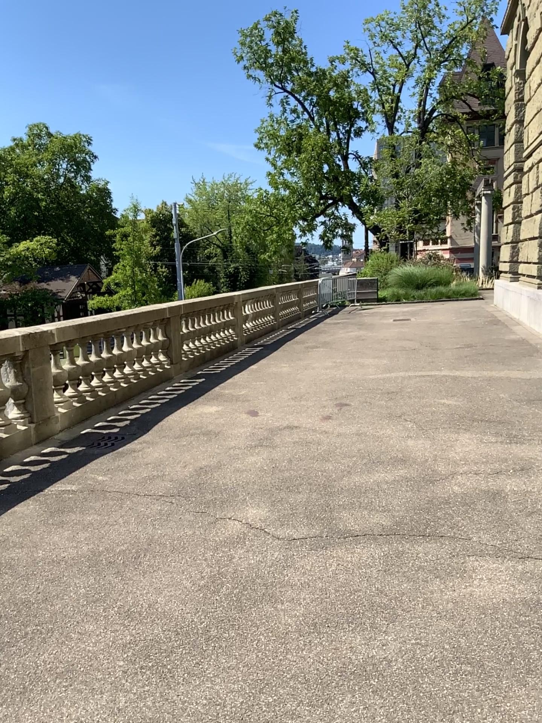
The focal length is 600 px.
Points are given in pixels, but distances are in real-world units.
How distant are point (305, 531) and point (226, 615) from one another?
88 centimetres

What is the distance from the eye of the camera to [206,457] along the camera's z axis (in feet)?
16.4

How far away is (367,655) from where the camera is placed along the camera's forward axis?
229cm

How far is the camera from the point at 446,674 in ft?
7.04

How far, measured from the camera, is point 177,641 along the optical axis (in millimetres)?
2459

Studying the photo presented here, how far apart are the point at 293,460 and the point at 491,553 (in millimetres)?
1956

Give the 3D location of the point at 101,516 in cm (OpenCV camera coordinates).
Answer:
(-105, 102, 376)

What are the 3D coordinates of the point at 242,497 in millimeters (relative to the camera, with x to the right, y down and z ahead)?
(-179, 951, 3984)

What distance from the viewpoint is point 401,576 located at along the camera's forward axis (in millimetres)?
2836

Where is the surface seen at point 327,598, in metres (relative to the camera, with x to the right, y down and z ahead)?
(0.26, 1.10, 2.69)

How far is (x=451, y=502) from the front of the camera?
3.62m

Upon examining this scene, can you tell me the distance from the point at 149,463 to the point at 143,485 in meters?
0.63

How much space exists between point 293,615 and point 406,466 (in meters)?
1.98

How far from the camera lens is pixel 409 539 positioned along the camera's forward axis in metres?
3.19

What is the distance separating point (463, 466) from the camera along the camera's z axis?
4215mm

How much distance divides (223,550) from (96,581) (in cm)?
66

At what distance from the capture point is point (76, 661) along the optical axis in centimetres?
238
